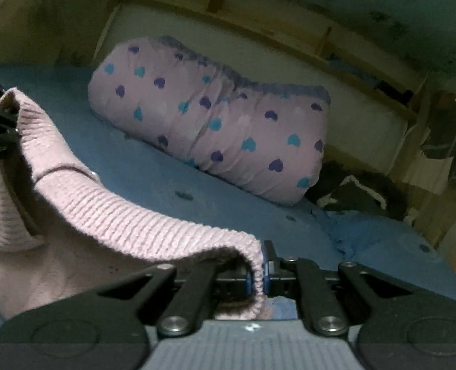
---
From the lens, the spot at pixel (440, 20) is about 0.523 meters away.
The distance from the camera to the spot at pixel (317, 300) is 0.067 meters.
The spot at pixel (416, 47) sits 0.856 meters from the camera.
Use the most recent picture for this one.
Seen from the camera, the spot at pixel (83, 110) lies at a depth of 0.920 meters.
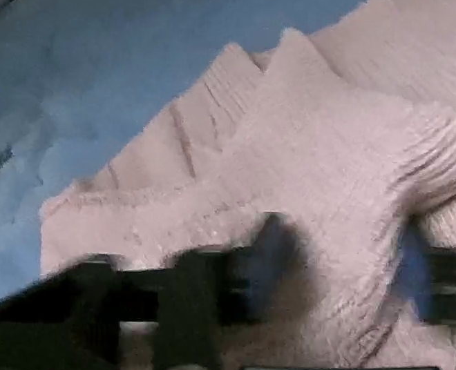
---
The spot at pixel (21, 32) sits 0.591 meters from the camera.
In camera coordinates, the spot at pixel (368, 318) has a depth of 0.132 meters.
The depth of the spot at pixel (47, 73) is 0.457 meters.
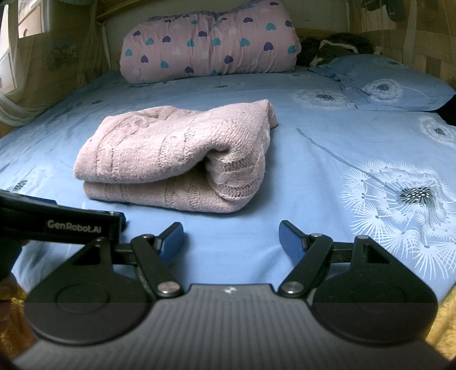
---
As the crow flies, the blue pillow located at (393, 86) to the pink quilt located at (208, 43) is 0.741 meters.
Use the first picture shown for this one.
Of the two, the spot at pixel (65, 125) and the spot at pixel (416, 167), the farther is the spot at pixel (416, 167).
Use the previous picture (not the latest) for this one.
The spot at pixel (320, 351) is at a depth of 0.130 meters.
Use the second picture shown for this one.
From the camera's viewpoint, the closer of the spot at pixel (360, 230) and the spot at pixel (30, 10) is the spot at pixel (360, 230).
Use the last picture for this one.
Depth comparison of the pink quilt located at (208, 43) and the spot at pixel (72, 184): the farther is the pink quilt located at (208, 43).
